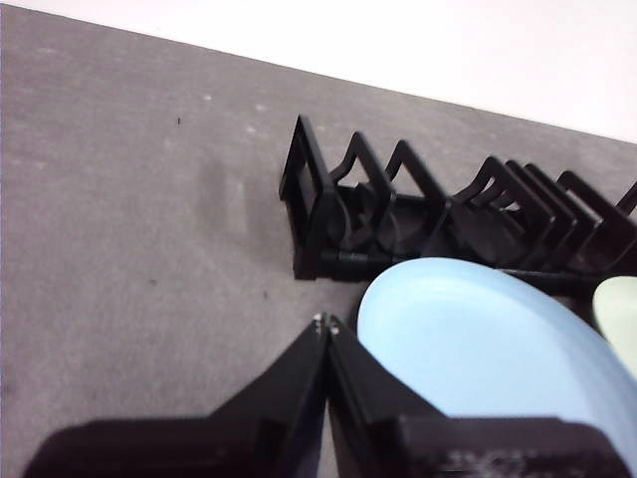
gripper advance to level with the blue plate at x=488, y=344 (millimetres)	172
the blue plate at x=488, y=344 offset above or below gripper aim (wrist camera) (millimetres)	down by 118
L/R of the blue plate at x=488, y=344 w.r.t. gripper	right
